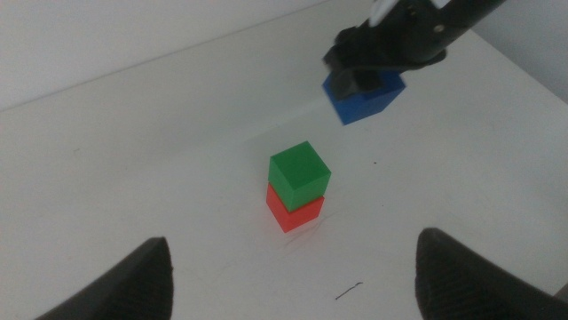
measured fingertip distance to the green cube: 31.6 cm
